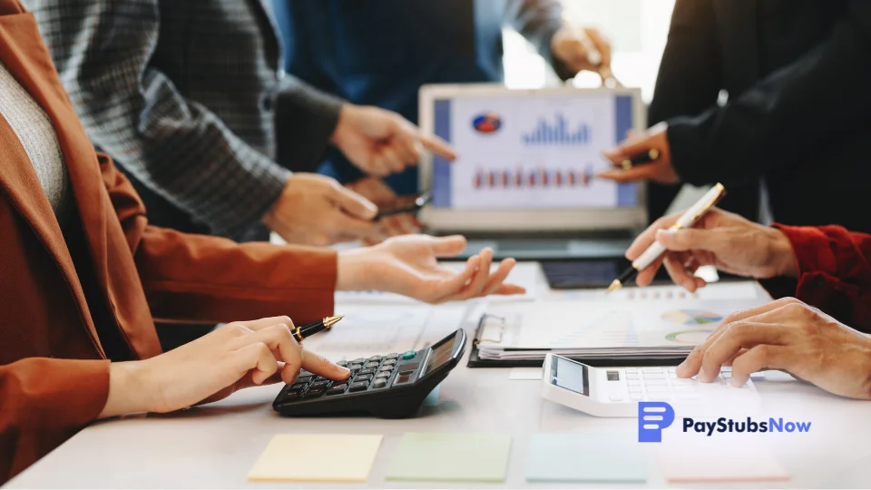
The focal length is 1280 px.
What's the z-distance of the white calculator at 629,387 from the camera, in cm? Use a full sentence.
From the viewpoint of this photo, the white calculator at 629,387 is 96.1 centimeters away.
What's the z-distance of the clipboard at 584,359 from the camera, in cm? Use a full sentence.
From the viewpoint of this photo, the clipboard at 584,359 is 104.0 centimeters away.
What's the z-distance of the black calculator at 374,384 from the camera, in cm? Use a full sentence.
From the viewpoint of this photo, the black calculator at 374,384 is 95.5 centimeters away.
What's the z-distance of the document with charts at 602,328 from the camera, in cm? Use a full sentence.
From the viewpoint of this photo, the document with charts at 602,328 is 114.5 centimeters away.
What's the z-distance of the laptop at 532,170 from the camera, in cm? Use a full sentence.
From the viewpoint of this photo, the laptop at 532,170 is 172.9 centimeters away.
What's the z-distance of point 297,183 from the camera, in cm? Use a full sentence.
From the viewpoint of this photo, point 297,183 is 150.7 centimeters away.
